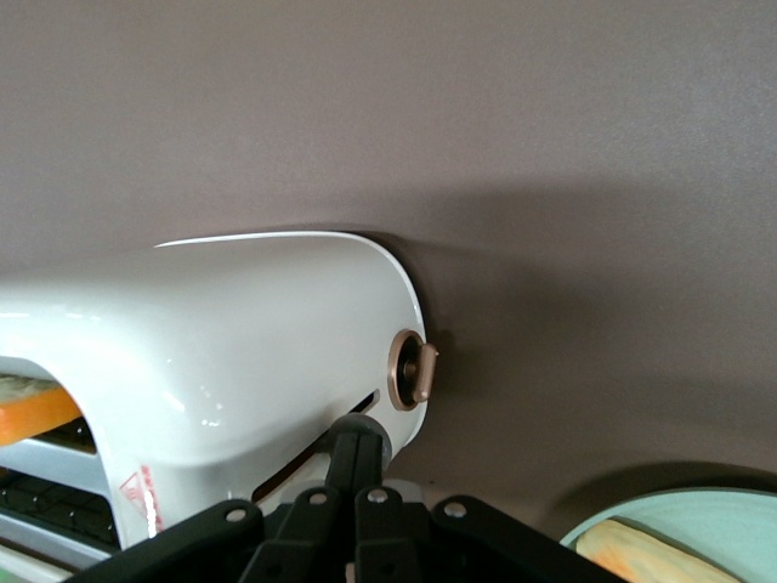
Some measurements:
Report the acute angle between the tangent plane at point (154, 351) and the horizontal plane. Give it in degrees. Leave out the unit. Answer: 49
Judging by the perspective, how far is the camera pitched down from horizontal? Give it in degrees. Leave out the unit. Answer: 61
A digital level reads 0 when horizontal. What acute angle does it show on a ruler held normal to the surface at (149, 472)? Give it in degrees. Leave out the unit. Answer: 86
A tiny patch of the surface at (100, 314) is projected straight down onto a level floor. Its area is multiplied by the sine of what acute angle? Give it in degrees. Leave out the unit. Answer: 36
